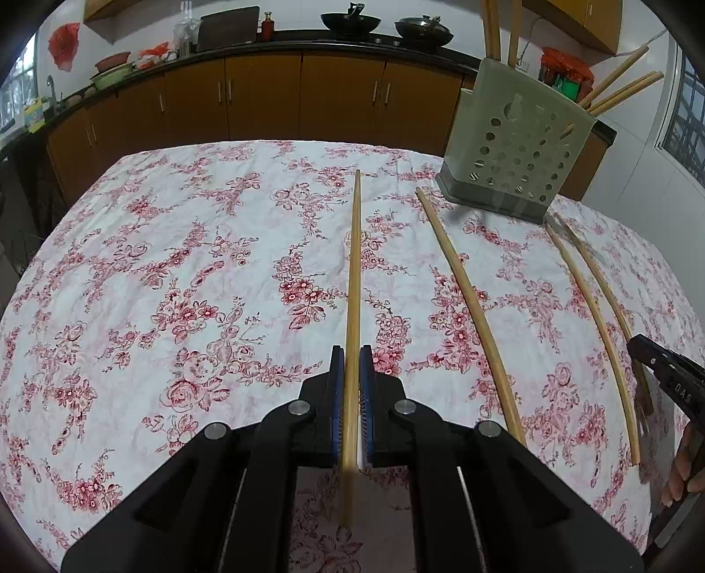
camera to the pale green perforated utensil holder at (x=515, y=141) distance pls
185 mm
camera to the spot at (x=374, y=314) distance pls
152 mm
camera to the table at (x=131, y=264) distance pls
152 mm
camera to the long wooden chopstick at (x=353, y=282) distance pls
162 mm
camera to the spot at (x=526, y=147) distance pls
188 mm
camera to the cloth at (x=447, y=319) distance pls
155 mm
